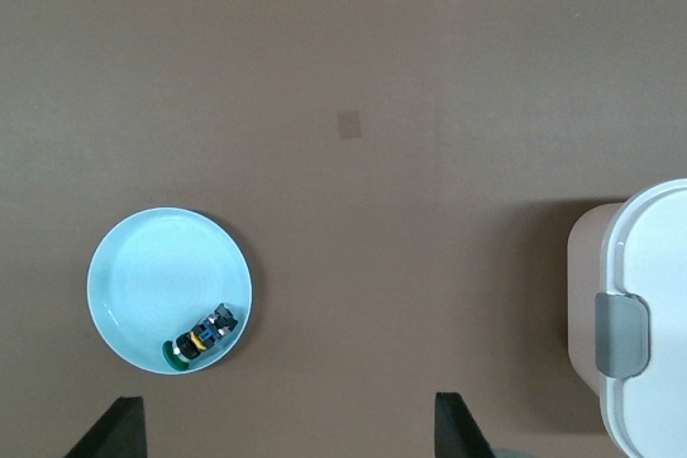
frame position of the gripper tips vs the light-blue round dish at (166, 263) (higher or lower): lower
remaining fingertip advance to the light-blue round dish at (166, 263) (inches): 15.1
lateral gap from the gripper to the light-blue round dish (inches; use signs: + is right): -6.6
